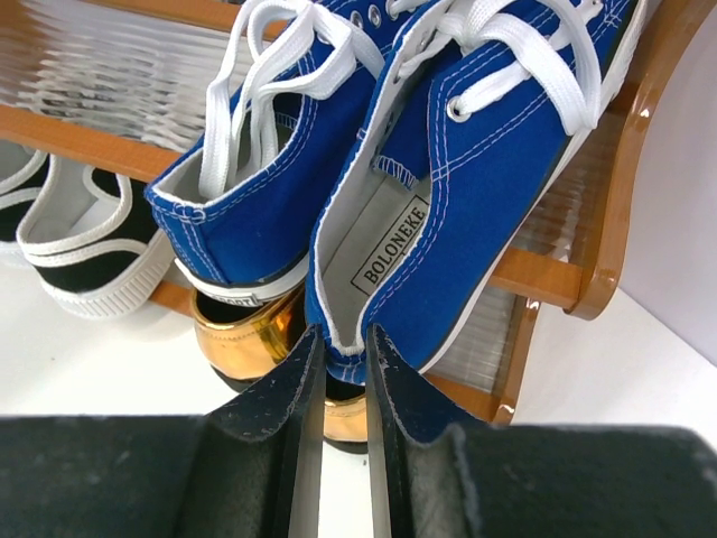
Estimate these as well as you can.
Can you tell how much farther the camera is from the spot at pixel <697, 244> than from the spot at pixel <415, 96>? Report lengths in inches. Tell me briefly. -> About 4.0 inches further away.
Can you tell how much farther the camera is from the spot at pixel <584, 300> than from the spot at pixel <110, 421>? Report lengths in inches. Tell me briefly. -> About 6.2 inches further away.
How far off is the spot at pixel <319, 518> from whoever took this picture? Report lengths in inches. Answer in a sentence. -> It's roughly 11.9 inches from the lens.
